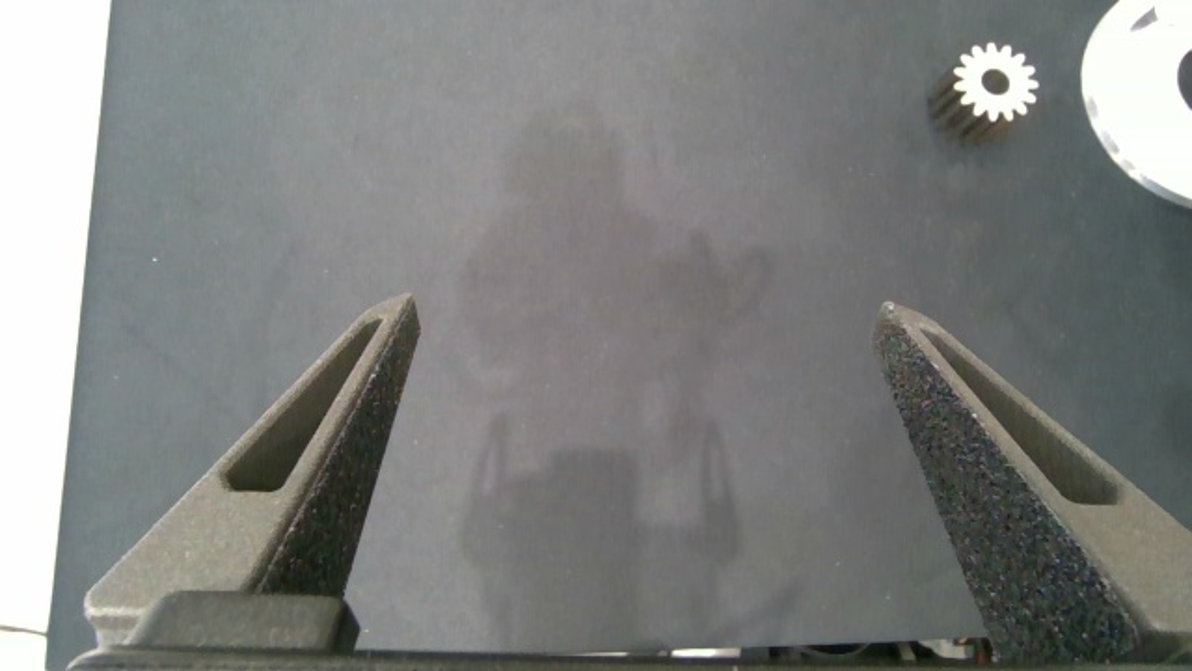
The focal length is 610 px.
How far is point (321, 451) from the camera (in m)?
0.08
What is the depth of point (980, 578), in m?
0.09
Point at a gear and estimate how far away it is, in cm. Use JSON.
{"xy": [982, 94], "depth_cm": 30.1}
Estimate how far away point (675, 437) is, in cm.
29.8
